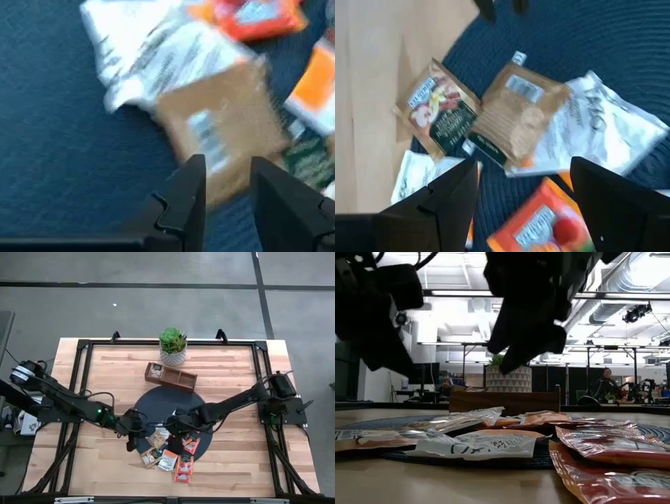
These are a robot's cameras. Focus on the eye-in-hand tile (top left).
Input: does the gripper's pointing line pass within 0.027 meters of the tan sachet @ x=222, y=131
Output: Yes.
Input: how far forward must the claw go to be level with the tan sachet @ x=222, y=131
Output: About 0.067 meters.
